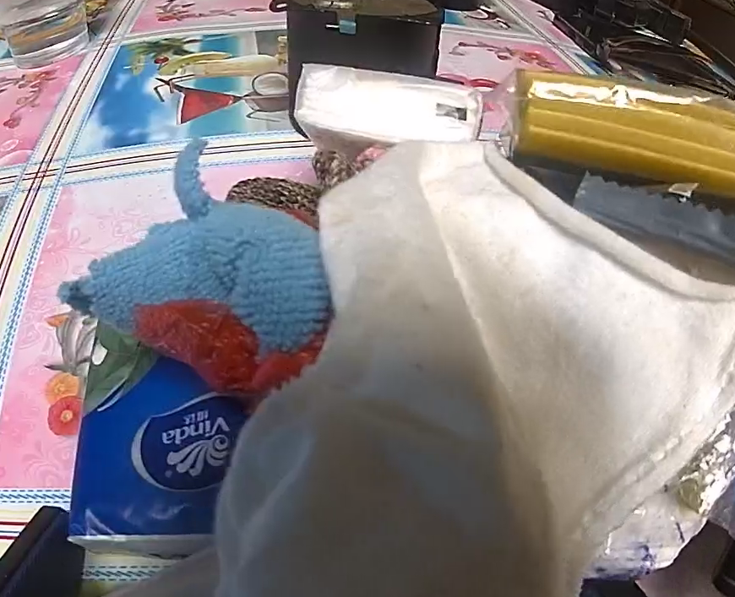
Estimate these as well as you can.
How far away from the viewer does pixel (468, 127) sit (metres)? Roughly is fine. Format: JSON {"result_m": 0.13}
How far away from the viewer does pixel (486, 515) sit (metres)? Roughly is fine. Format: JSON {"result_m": 0.05}
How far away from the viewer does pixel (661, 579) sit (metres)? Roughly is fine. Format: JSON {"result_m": 0.11}
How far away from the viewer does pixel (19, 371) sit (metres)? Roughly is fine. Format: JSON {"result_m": 0.12}
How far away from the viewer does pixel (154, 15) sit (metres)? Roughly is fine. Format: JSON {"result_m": 0.31}
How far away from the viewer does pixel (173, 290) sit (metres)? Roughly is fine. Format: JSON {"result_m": 0.07}
